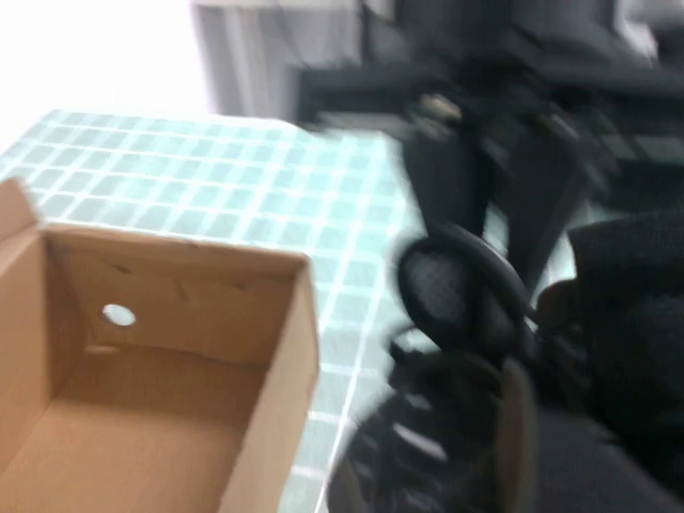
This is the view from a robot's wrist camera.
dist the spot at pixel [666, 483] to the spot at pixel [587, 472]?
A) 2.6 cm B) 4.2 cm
A
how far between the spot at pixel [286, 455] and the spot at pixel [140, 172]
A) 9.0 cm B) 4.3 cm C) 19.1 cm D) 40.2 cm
D
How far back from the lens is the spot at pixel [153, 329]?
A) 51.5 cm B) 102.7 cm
A
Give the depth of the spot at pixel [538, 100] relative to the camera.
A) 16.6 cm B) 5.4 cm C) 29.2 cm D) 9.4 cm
A
